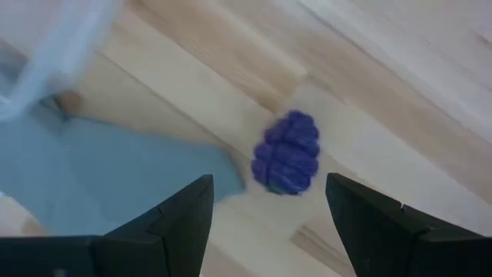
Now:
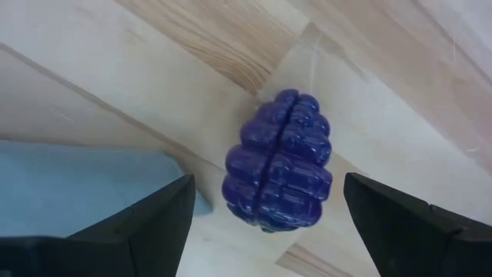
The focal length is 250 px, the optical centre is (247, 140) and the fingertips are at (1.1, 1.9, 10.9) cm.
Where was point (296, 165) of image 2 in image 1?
[295, 153]
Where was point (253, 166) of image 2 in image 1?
[270, 153]
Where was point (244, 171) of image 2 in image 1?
[264, 156]
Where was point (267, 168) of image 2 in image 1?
[277, 155]
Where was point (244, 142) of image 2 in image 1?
[265, 140]
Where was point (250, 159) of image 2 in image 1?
[269, 151]
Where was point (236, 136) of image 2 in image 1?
[261, 136]
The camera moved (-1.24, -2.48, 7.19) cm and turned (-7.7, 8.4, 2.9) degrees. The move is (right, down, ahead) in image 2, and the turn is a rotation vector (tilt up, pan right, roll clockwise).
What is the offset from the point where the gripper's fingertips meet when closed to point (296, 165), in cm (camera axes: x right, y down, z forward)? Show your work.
Match in image 1: (295, 153)
Lens distortion: small
Corrected for the turn = (295, 153) rotated by (7.7, -8.4, -2.9) degrees = (258, 118)
Shift in y = 118 - 165 = -47 px
Pixels from centre = 118 - 140 = -22 px
Depth = (focal length * move down - pixels from centre * move ahead) / shift = (250 * (-2.48) - (-22) * 7.19) / (-47) = (-620 - (-158.18)) / (-47) = -461.82 / (-47) = 9.8 cm
Right of the camera = (x - centre x) * depth / focal length = (296 - 247) * 9.8 / 250 = 1.9 cm
Down from the camera = (y - centre y) * depth / focal length = (165 - 140) * 9.8 / 250 = 1.0 cm
Offset = (right, down, depth) - fingertips = (1.9, 1.0, 9.8) - (1.1, 1.9, 10.9) = (0.8, -0.9, -1.1) cm
Between the fingers? maybe
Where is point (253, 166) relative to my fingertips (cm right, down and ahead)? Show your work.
Match in image 1: (270, 153)
Lens distortion: small
Corrected for the turn = (270, 153) rotated by (7.7, -8.4, -2.9) degrees = (233, 119)
Shift in y = 119 - 166 = -47 px
Pixels from centre = 119 - 140 = -21 px
Depth = (focal length * move down - pixels from centre * move ahead) / shift = (250 * (-2.48) - (-21) * 7.19) / (-47) = (-620 - (-150.99)) / (-47) = -469.01 / (-47) = 10.0 cm
Right of the camera = (x - centre x) * depth / focal length = (253 - 247) * 10.0 / 250 = 0.2 cm
Down from the camera = (y - centre y) * depth / focal length = (166 - 140) * 10.0 / 250 = 1.0 cm
Offset = (right, down, depth) - fingertips = (0.2, 1.0, 10.0) - (1.1, 1.9, 10.9) = (-0.9, -0.9, -0.9) cm
Between the fingers? maybe
